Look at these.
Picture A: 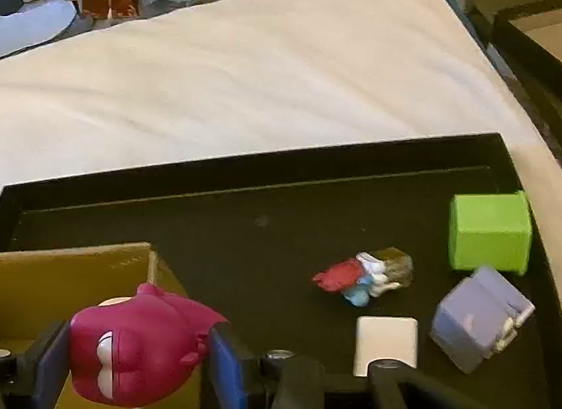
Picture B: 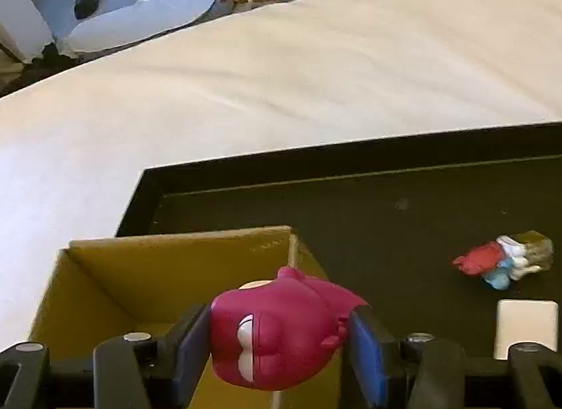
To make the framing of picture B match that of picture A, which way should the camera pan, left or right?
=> Right.
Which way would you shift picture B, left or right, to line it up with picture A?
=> Left.
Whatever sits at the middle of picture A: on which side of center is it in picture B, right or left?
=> Right.
